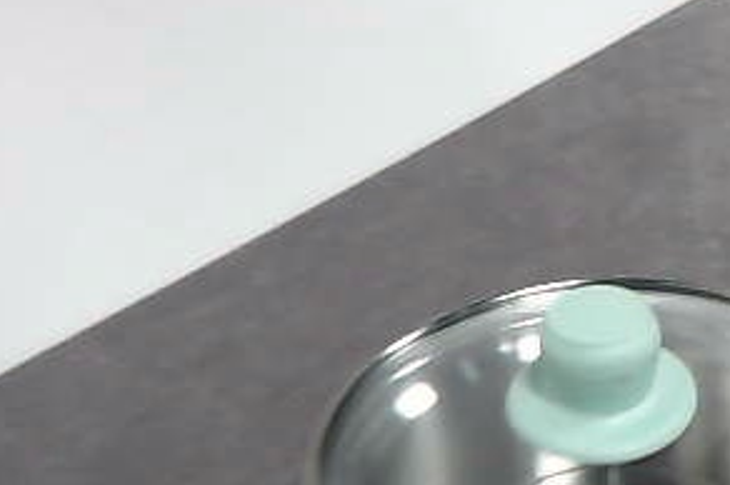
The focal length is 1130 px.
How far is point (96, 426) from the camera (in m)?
0.578
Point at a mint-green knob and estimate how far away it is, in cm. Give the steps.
Position in the image: (608, 396)
Edges: (573, 458), (648, 305)
Apparent span = sqrt((648 - 573)^2 + (458 - 305)^2) = 170 px
True span ≈ 4.2 cm
Distance from the camera = focal length * true span / apparent span = 1130 * 4.2 / 170 = 27.9 cm
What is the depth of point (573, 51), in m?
0.879
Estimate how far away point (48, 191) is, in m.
0.604
